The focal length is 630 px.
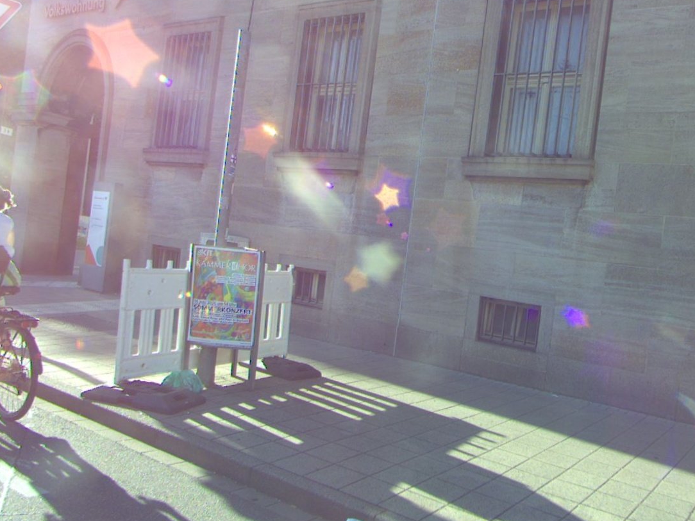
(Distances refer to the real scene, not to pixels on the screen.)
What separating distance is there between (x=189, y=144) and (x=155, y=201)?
1249 millimetres

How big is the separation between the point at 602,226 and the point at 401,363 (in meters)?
2.96

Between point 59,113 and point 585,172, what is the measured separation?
1241cm

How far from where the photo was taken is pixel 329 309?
30.2ft

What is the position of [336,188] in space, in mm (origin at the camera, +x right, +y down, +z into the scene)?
(-132, -997, 9265)

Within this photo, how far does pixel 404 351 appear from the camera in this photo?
8.26 m

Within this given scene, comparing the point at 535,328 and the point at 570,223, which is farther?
the point at 535,328

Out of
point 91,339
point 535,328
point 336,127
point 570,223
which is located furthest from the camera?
point 336,127

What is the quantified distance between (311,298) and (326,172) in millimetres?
1801

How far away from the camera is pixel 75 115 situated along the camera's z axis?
1563 centimetres

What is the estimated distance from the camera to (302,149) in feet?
32.8

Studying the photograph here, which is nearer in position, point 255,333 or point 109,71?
point 255,333

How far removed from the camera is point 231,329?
604 centimetres

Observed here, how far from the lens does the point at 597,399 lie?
21.4 feet

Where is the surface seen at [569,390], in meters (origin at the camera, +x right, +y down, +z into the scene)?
(2.48, 1.40, 6.75)

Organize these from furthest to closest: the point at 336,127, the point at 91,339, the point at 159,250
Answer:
the point at 159,250, the point at 336,127, the point at 91,339

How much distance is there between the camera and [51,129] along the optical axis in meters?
15.1

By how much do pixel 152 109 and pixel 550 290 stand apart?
8.32 m

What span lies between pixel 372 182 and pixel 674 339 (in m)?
4.45

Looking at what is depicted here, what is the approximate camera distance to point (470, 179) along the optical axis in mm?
7755

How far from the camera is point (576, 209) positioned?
6.87m

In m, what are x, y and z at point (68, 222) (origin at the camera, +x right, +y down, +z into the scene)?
(-6.26, -0.83, 15.76)

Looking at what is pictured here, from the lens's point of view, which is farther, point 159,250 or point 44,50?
point 44,50
